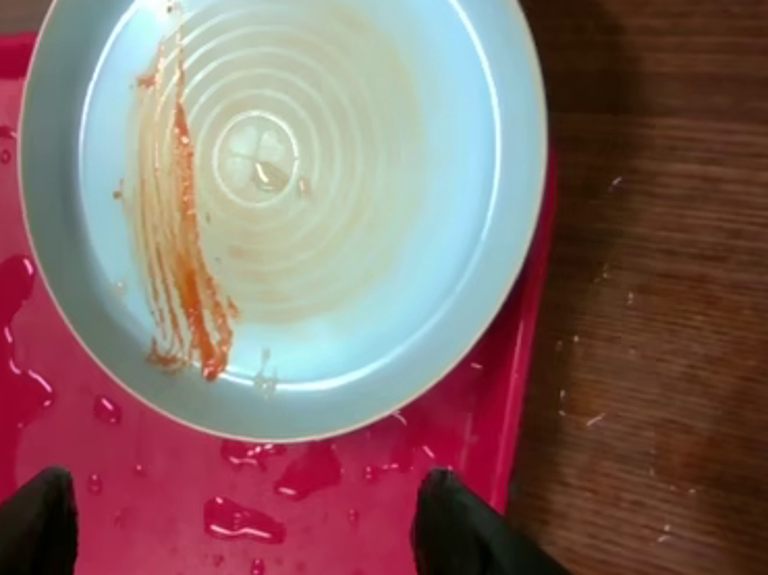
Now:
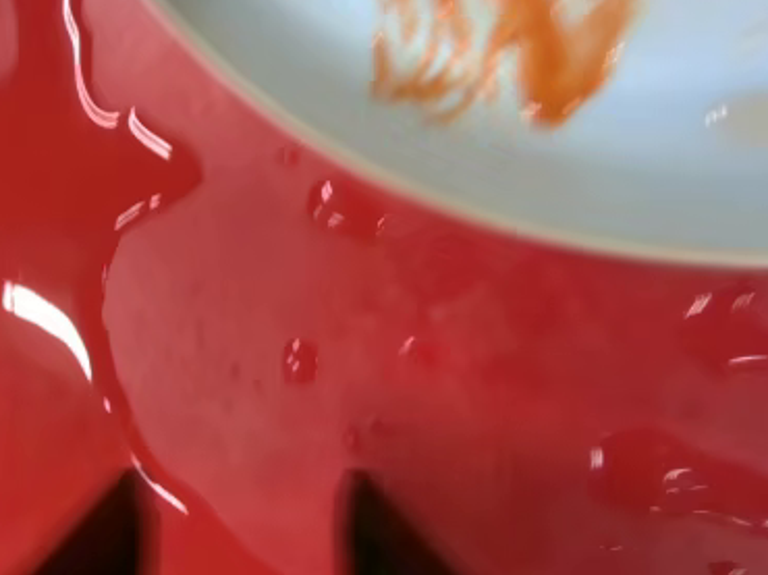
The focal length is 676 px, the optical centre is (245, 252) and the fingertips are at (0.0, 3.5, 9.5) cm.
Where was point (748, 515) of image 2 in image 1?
[257, 532]
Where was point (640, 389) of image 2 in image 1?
[212, 478]
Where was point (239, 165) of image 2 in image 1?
[71, 392]
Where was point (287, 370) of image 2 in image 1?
[90, 489]
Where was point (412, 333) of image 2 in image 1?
[136, 467]
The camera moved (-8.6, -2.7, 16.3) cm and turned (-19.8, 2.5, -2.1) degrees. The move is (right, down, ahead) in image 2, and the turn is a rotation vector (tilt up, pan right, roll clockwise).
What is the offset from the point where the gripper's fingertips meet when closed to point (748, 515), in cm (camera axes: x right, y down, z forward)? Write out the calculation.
Match in image 1: (257, 532)
Lens distortion: small
Corrected for the turn = (257, 532) rotated by (19.8, -2.5, 2.1) degrees = (222, 284)
Disparity in x = 222 - 748 = -526 px
Pixels from centre = 222 - 245 = -23 px
Depth = (focal length * move right - pixels from centre * move ahead) / disparity = (676 * (-8.6) - (-23) * 16.3) / (-526) = (-5813.6 - (-374.9)) / (-526) = -5438.7 / (-526) = 10.3 cm
Right of the camera ~ 7.8 cm
Down from the camera ~ 4.1 cm
Offset = (right, down, depth) - fingertips = (7.8, 4.1, 10.3) - (0.0, 3.5, 9.5) = (7.8, 0.6, 0.8) cm
Between the fingers? no
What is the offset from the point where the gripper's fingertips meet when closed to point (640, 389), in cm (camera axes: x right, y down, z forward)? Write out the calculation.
Match in image 1: (212, 478)
Lens distortion: small
Corrected for the turn = (212, 478) rotated by (19.8, -2.5, 2.1) degrees = (181, 235)
Disparity in x = 181 - 640 = -459 px
Pixels from centre = 181 - 245 = -64 px
Depth = (focal length * move right - pixels from centre * move ahead) / disparity = (676 * (-8.6) - (-64) * 16.3) / (-459) = (-5813.6 - (-1043.2)) / (-459) = -4770.4 / (-459) = 10.4 cm
Right of the camera = (x - centre x) * depth / focal length = (640 - 245) * 10.4 / 676 = 6.1 cm
Down from the camera = (y - centre y) * depth / focal length = (389 - 252) * 10.4 / 676 = 2.1 cm
Offset = (right, down, depth) - fingertips = (6.1, 2.1, 10.4) - (0.0, 3.5, 9.5) = (6.1, -1.4, 0.9) cm
Between the fingers? no
